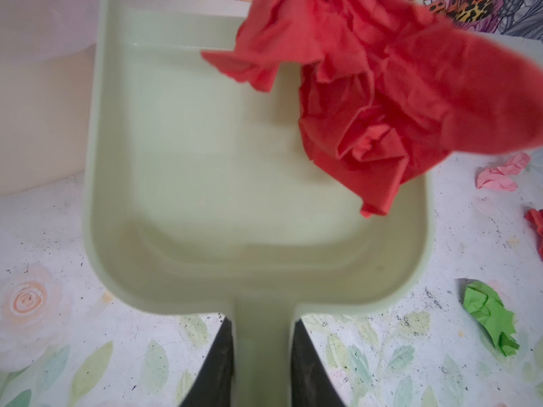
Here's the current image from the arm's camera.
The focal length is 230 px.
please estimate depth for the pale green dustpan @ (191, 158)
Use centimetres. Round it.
around 9cm
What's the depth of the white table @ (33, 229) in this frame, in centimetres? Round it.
around 26cm
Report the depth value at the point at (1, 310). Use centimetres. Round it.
around 24cm
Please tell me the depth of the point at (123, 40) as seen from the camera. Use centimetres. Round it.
around 9cm
